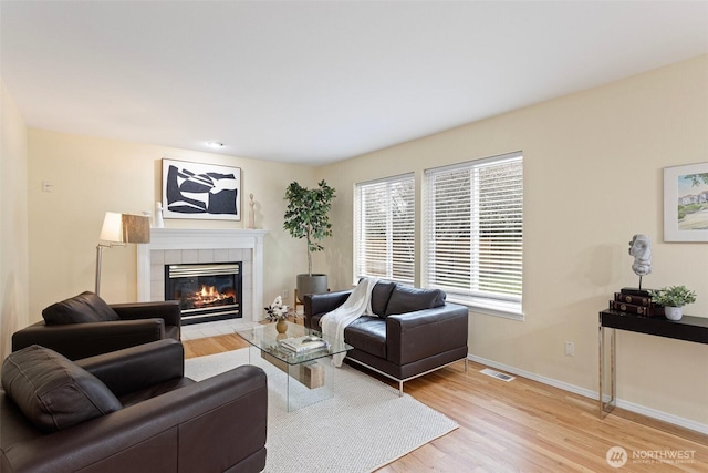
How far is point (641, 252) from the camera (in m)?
2.445
